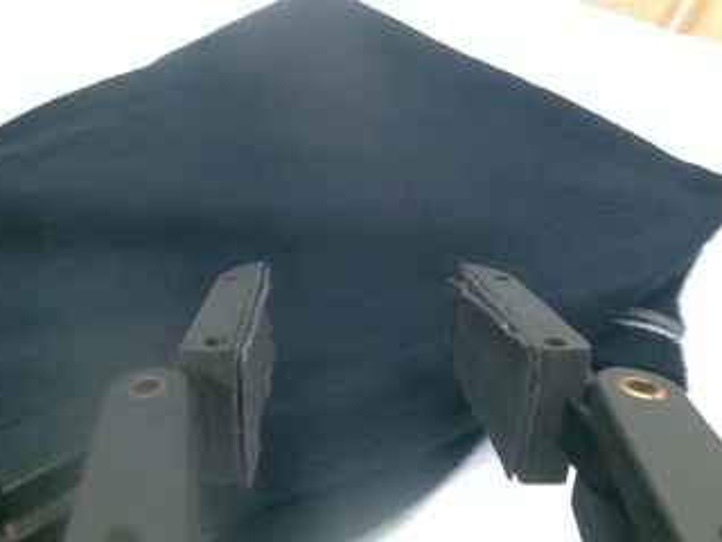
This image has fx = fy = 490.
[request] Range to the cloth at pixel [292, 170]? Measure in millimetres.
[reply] 205 millimetres or so.
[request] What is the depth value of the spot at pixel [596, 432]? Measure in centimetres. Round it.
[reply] Around 7 centimetres.
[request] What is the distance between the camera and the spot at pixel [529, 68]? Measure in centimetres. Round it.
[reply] I'd say 30 centimetres.
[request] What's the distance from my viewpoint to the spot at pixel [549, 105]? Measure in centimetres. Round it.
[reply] About 25 centimetres.
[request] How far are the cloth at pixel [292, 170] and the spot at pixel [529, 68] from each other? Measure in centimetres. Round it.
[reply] The distance is about 18 centimetres.
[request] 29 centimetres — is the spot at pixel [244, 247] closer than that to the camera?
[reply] yes
